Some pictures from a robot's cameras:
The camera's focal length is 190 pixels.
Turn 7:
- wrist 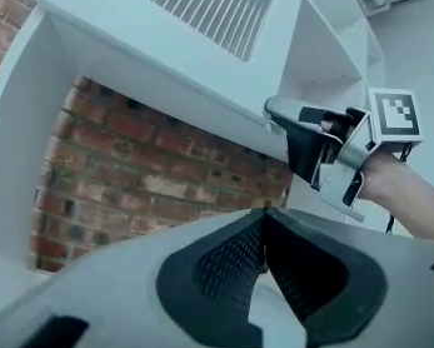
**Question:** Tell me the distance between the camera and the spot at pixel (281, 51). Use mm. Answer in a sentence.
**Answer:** From the lens, the spot at pixel (281, 51) is about 224 mm away.

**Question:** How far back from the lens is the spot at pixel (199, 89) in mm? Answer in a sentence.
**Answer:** The estimated depth of the spot at pixel (199, 89) from the camera is 191 mm.

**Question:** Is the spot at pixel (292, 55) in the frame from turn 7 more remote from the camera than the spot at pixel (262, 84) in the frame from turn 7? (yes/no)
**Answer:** yes

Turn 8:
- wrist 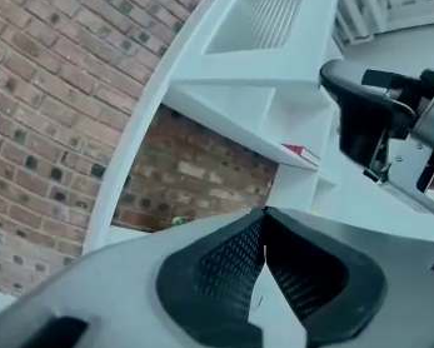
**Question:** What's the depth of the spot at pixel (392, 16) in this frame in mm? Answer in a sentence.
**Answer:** By my estimate, the spot at pixel (392, 16) is 766 mm from the camera.

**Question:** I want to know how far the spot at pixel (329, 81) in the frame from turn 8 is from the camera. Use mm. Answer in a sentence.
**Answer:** The spot at pixel (329, 81) in the frame from turn 8 is at a depth of 161 mm.

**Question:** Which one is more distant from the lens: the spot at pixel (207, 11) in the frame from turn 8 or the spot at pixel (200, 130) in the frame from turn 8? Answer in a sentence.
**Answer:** Between the spot at pixel (207, 11) in the frame from turn 8 and the spot at pixel (200, 130) in the frame from turn 8, the more distant from the lens is the spot at pixel (200, 130) in the frame from turn 8.

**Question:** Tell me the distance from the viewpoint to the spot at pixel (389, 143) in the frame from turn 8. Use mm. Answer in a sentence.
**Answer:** By my estimate, the spot at pixel (389, 143) in the frame from turn 8 is 129 mm from the camera.

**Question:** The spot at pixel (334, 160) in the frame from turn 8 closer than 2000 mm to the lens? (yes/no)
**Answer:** yes

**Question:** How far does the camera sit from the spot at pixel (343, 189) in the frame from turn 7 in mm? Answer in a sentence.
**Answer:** Measured from the camera, the spot at pixel (343, 189) in the frame from turn 7 is 186 mm away.

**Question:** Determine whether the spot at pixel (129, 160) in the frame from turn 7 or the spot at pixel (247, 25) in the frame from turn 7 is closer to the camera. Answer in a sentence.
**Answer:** When the spot at pixel (129, 160) in the frame from turn 7 and the spot at pixel (247, 25) in the frame from turn 7 are compared by distance to the camera, the closer is the spot at pixel (247, 25) in the frame from turn 7.

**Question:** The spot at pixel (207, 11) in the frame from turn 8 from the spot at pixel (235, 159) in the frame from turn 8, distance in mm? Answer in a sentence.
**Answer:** The straight-line distance between the spot at pixel (207, 11) in the frame from turn 8 and the spot at pixel (235, 159) in the frame from turn 8 is 627 mm.

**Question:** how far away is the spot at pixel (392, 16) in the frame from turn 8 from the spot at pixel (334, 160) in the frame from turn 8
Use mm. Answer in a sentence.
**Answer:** The direct distance between the spot at pixel (334, 160) in the frame from turn 8 and the spot at pixel (392, 16) in the frame from turn 8 works out to 1423 mm.

